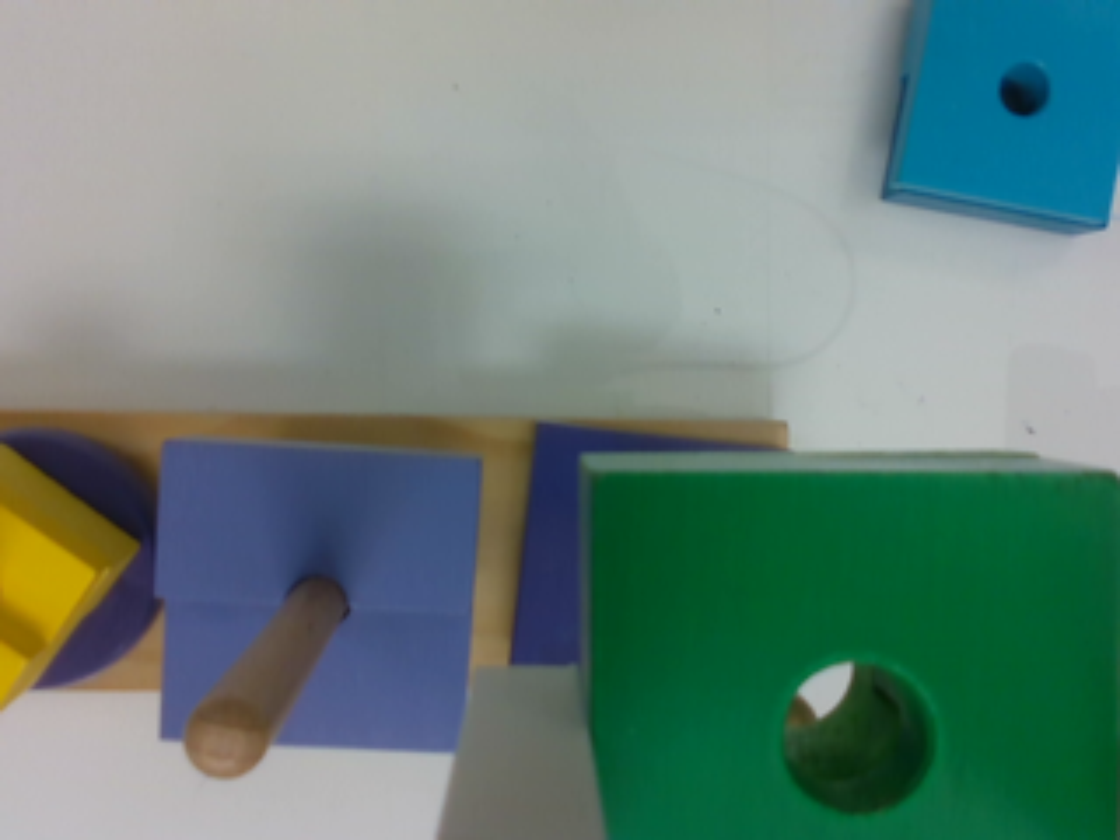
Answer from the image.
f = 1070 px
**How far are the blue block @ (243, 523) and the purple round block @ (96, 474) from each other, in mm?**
71 millimetres.

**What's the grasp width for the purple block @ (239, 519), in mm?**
31 millimetres.

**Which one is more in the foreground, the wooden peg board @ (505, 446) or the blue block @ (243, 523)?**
The blue block.

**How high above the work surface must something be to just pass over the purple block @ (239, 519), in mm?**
88 millimetres.

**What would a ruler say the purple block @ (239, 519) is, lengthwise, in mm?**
75 millimetres.

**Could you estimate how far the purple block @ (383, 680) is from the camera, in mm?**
270 millimetres.

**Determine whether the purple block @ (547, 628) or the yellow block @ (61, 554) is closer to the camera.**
The yellow block.

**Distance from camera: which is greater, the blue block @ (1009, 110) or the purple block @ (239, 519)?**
The blue block.

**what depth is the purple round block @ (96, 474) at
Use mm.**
305 millimetres.

